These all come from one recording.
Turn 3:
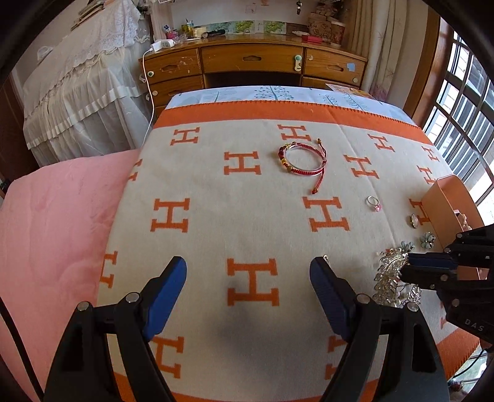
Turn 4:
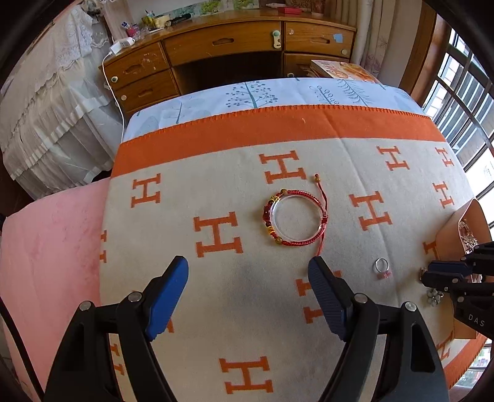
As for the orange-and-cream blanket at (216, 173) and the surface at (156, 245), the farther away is the orange-and-cream blanket at (216, 173).
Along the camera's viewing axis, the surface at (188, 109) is 11.1 inches out.
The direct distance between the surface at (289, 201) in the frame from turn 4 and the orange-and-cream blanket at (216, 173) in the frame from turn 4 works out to 3.6 inches.
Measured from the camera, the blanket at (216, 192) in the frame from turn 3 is 8.5 inches away.
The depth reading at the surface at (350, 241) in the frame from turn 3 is 6.9 inches.
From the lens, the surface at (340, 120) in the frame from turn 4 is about 9.4 inches away.
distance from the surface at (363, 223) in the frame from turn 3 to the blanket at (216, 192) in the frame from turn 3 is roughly 6.9 inches
